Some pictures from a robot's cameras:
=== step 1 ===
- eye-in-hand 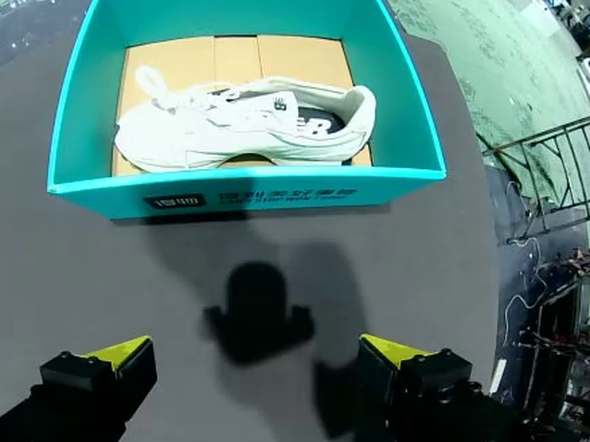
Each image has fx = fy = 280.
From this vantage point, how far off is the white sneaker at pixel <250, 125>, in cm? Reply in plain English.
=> Its depth is about 25.0 centimeters.
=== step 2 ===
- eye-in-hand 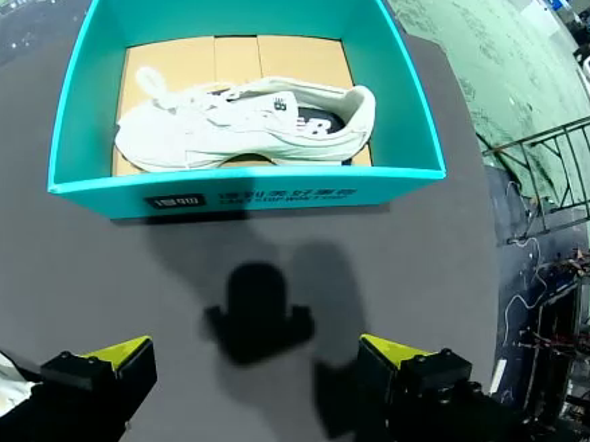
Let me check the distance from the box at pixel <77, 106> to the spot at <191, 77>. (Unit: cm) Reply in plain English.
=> They're about 18.1 centimeters apart.
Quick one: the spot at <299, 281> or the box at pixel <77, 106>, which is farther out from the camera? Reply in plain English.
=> The spot at <299, 281> is deeper.
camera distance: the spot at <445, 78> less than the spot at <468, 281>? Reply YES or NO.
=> NO
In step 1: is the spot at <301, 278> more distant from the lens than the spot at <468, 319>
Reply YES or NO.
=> NO
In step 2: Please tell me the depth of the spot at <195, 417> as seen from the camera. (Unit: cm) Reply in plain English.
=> It's about 28.8 centimeters away.
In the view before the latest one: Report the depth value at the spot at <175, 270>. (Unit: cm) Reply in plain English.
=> The depth is 31.5 centimeters.
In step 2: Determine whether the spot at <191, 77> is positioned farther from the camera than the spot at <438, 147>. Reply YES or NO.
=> YES
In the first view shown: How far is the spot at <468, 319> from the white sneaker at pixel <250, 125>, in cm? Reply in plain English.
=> ~44.8 centimeters
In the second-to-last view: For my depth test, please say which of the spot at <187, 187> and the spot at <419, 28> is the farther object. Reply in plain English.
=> The spot at <419, 28> lies farther out.
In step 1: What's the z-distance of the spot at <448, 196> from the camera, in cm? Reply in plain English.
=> 42.3 centimeters.
